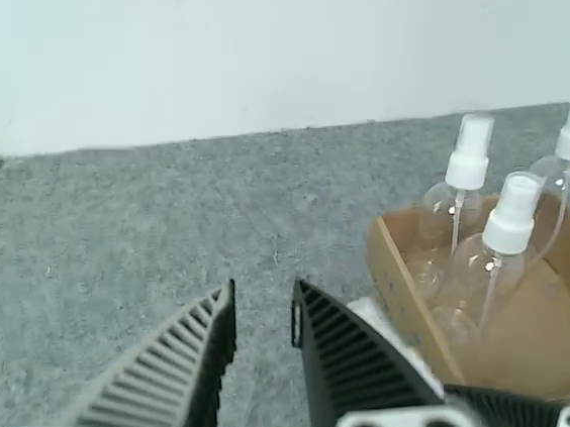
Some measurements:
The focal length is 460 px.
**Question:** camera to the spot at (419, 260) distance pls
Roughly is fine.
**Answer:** approximately 34 centimeters

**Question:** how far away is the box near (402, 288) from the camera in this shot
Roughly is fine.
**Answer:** approximately 28 centimeters

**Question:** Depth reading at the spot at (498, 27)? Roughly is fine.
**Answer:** approximately 44 centimeters

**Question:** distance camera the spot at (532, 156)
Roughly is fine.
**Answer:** approximately 43 centimeters

